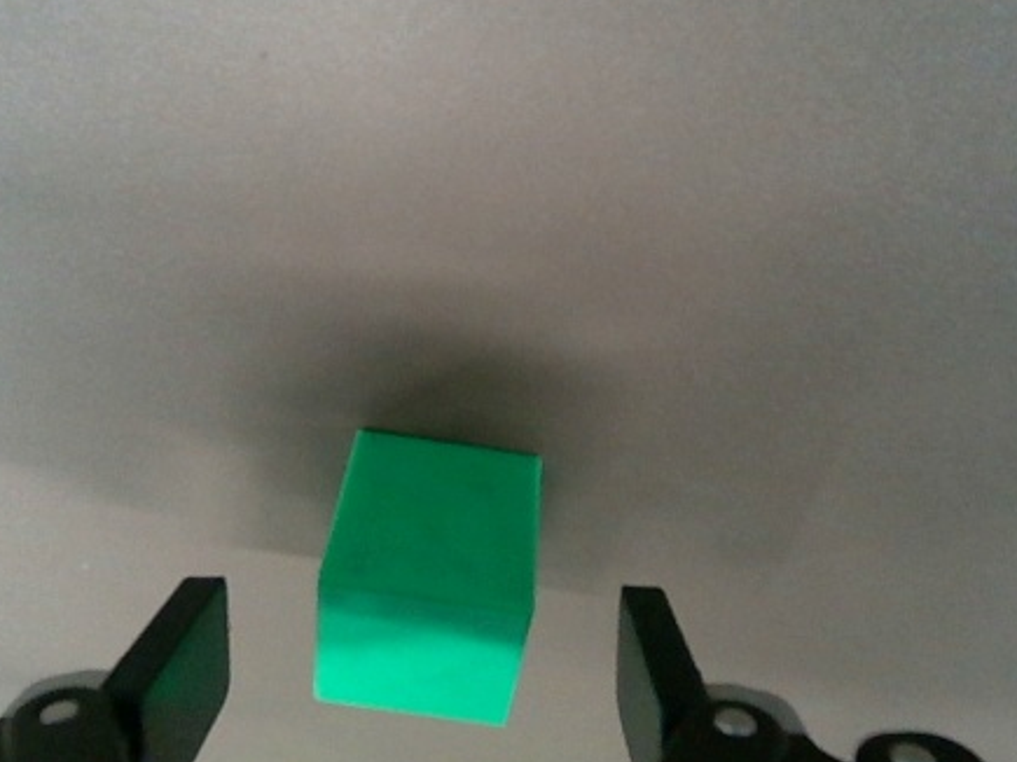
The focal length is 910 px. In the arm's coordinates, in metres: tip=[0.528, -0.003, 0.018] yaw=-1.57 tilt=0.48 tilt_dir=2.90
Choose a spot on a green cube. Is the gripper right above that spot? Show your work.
Green cube: pixel (429, 569)
Spot straight below the gripper: (418, 658)
Error right in the picture ≈ 0.004 m
Error up in the picture ≈ 0.027 m
Picture right, in the arm's axes = (cos(yaw), sin(yaw)) = (cos(-1.57), sin(-1.57)) = (0.001, -1.000)
Picture up, in the arm's axes = (-sin(yaw), cos(yaw)) = (1.000, 0.001)
Move = error right × picture right + error up × picture up = 0.004 × (0.001, -1.000) + 0.027 × (1.000, 0.001) = (0.027, -0.004) m
Goal = tip + move = (0.528, -0.003) + (0.027, -0.004) = (0.555, -0.007) m
Length of the move = √(0.027² + (-0.004)²) = 0.027 m
Lined up (within 0.02 m)? 0.027 ≥ 0.02, so no
